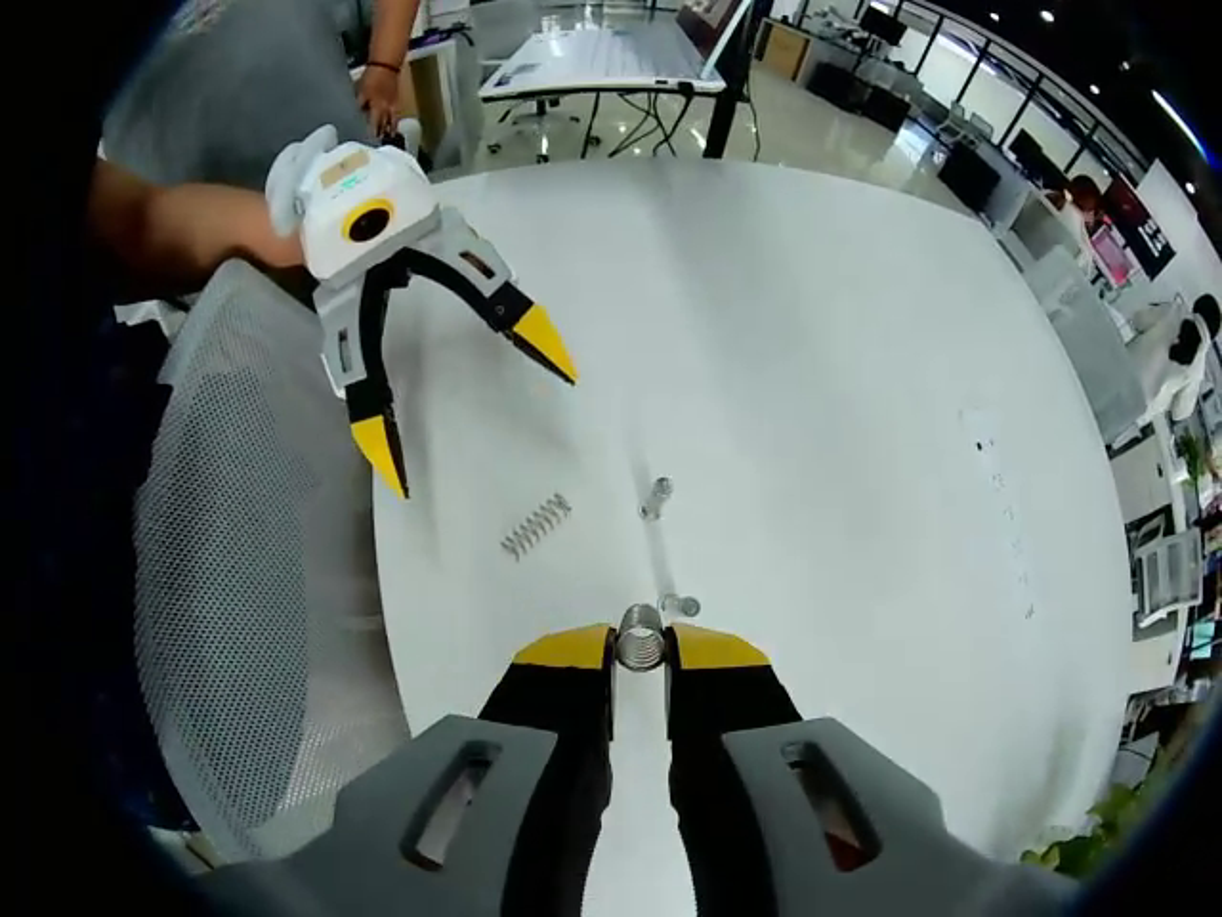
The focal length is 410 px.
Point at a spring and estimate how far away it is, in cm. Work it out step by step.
Pixel: (554, 511)
Edge pixels: (508, 553), (565, 499)
Span in pixels = sqrt((565 - 508)^2 + (553 - 499)^2) = 79 px
True span ≈ 5.4 cm
Distance from the camera = focal length * true span / span in pixels = 410 * 5.4 / 79 = 28.0 cm
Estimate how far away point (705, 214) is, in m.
0.41
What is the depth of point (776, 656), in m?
0.24
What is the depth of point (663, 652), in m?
0.12
